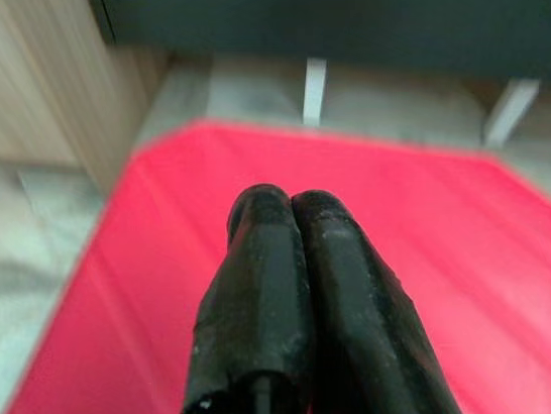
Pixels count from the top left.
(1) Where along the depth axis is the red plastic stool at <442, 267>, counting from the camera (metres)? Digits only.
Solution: 0.209
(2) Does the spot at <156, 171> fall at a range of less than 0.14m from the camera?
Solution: nope
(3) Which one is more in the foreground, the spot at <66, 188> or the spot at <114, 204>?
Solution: spot at <114, 204>
